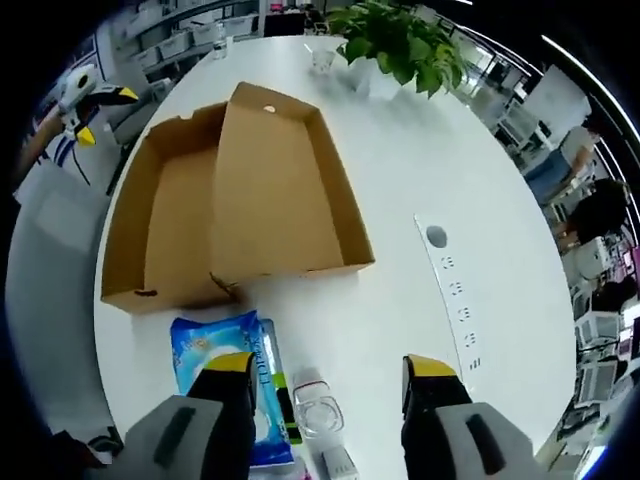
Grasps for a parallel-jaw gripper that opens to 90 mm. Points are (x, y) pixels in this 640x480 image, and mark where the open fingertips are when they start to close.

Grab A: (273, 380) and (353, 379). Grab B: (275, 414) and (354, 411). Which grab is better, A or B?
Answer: B

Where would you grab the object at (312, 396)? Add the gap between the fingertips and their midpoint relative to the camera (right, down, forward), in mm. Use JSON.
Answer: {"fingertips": [[279, 406], [348, 398]], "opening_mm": 50, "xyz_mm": [-10, 106, 126]}

